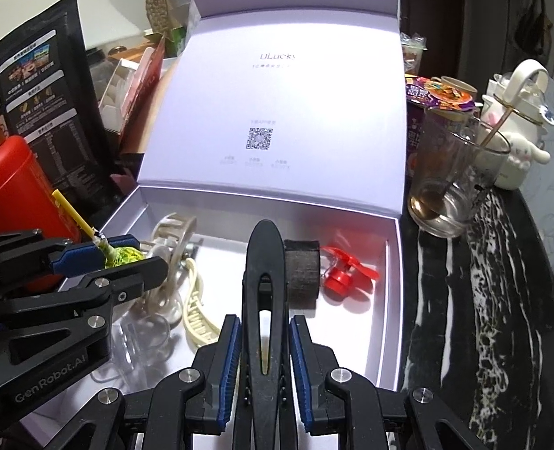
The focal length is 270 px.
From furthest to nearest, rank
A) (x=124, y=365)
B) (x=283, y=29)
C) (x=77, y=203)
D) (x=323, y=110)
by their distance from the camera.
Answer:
(x=77, y=203), (x=283, y=29), (x=323, y=110), (x=124, y=365)

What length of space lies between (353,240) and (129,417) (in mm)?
180

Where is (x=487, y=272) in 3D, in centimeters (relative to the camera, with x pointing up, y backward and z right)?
(-4.0, -20.3, 20.4)

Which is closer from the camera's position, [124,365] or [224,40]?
[124,365]

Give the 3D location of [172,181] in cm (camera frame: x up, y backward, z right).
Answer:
(3.8, -21.5, -8.7)

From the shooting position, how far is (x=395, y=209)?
17.7 centimetres

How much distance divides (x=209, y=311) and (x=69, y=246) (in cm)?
11.2

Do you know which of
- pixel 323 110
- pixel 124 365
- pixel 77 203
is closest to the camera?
pixel 124 365

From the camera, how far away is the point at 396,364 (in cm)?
10.9

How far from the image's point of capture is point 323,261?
0.203 metres

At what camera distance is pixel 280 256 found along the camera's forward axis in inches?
4.63

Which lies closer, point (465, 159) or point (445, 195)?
point (465, 159)

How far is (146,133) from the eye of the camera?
0.798ft

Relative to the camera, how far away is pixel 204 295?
0.203 metres

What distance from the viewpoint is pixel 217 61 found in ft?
0.747

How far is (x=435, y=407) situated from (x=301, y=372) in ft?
0.146

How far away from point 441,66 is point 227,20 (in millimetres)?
3596

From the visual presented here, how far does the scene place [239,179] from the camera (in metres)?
0.202

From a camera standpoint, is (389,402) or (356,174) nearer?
(389,402)

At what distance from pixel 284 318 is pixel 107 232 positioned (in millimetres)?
168

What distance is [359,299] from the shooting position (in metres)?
0.193

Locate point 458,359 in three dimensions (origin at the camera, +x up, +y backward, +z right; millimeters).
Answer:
(-96, -153, 138)

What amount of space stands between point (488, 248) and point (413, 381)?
0.173m
